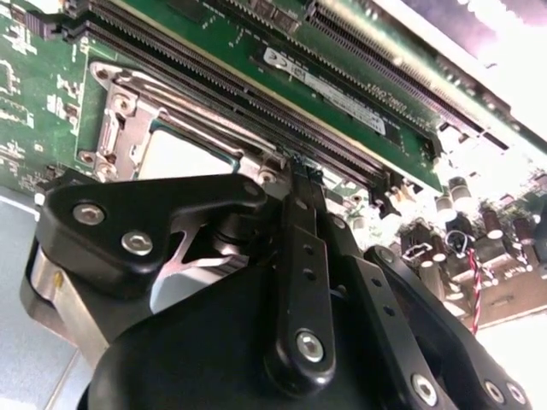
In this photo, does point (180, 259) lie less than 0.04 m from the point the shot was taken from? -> no
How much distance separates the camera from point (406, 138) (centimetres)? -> about 12.2 cm
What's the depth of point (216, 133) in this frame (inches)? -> about 5.8 in
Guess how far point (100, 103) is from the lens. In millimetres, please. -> about 149 mm
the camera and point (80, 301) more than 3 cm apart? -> yes
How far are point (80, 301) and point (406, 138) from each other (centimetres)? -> about 11.2 cm
